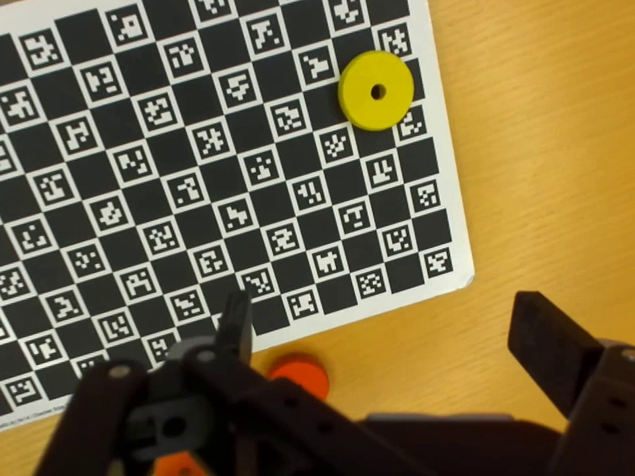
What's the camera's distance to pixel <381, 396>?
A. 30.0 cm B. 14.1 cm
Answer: A
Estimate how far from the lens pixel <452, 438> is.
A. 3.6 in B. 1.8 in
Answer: A
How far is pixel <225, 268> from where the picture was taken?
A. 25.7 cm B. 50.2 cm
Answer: A
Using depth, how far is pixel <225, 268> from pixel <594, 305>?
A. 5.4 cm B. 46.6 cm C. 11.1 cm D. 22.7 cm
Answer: D
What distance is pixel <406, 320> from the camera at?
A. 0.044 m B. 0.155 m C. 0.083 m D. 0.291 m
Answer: D
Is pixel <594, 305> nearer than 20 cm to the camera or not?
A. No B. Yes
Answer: A
